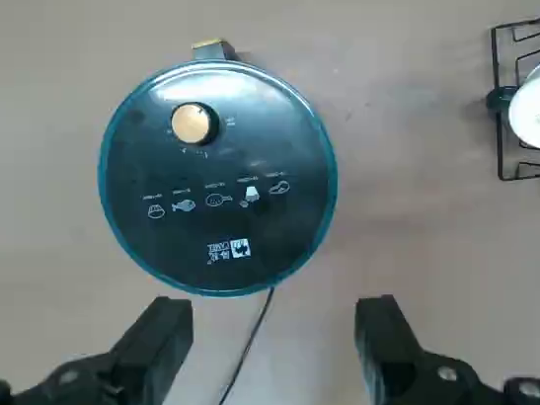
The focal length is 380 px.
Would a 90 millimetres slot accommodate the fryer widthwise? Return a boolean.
False
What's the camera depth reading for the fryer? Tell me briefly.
Approximately 329 millimetres.
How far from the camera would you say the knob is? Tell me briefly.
The depth is 302 millimetres.
